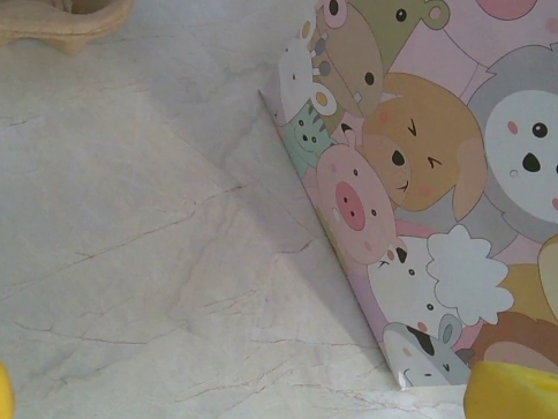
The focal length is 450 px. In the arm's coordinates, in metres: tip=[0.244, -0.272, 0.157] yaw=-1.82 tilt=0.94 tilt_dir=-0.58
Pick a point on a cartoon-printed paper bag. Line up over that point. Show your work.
Cartoon-printed paper bag: at (438, 94)
Going straight down, the gripper lands at: (117, 403)
Error right in the image ~ 0.098 m
Error up in the image ~ 0.115 m
Image right, in the arm's axes = (cos(yaw), sin(yaw)) = (cos(-1.82), sin(-1.82)) = (-0.247, -0.969)
Image up, in the arm's axes = (-sin(yaw), cos(yaw)) = (0.969, -0.247)
Move = error right * image right + error up * image up = 0.098 * (-0.247, -0.969) + 0.115 * (0.969, -0.247) = (0.087, -0.123) m
New position = tip + move = (0.244, -0.272) + (0.087, -0.123) = (0.331, -0.395) m
Length of the move = sqrt(0.087**2 + (-0.123)**2) = 0.151 m
Lined up before moving (within 0.02 m)? 0.151 >= 0.02, so no
